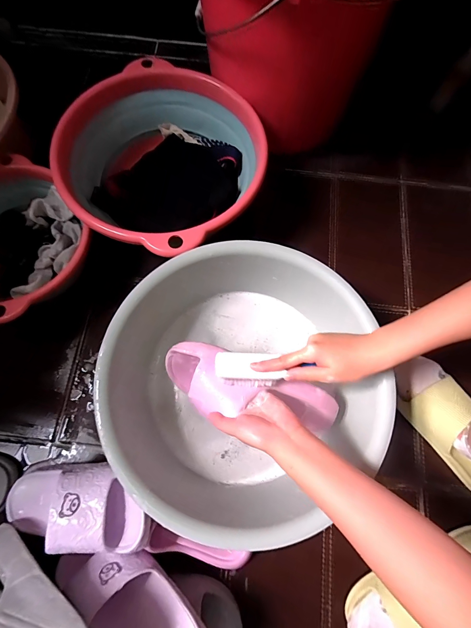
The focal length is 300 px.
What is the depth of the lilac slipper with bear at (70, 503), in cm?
41.5
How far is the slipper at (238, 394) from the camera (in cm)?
43.5
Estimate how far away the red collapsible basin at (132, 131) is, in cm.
56.2
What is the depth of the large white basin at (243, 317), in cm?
45.6
